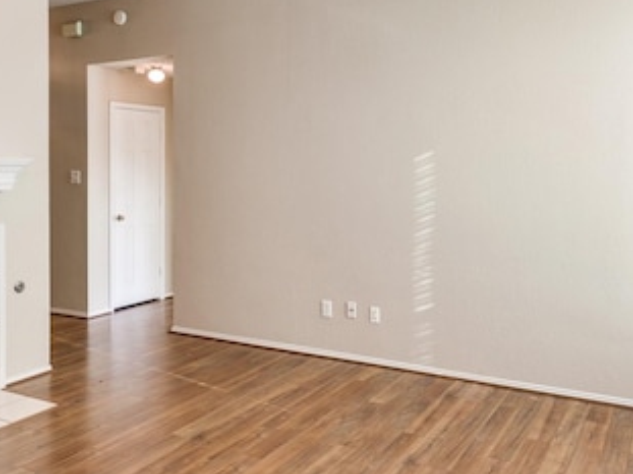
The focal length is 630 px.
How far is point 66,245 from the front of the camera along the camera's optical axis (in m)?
6.22

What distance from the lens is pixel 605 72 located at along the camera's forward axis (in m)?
3.59

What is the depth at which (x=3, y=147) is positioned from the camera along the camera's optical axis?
4.24 m

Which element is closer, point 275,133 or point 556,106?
point 556,106

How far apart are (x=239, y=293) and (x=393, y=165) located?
1.72m

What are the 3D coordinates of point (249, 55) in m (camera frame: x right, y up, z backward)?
(-0.53, 1.46, -4.99)

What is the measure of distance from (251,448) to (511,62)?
2.72 metres

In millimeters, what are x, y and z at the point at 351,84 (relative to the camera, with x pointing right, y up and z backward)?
(259, 1123, -4533)

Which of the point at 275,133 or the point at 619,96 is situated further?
the point at 275,133

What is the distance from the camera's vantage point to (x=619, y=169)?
3.61 metres

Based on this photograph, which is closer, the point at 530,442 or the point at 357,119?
the point at 530,442

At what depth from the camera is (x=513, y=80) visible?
3877mm

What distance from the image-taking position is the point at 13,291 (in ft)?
14.5

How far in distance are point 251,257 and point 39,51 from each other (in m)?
2.13

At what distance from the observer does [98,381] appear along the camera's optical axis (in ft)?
14.5

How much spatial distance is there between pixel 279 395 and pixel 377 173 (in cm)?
162

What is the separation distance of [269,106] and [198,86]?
2.43ft

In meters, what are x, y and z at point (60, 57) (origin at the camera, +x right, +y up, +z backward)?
(-2.44, 1.73, -6.09)

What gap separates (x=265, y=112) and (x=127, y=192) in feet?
7.10

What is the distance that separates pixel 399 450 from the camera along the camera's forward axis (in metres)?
3.33

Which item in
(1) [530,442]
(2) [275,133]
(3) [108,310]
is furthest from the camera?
(3) [108,310]

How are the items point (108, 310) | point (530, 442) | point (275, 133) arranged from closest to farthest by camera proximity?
point (530, 442) → point (275, 133) → point (108, 310)

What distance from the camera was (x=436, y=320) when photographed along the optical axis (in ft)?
14.3
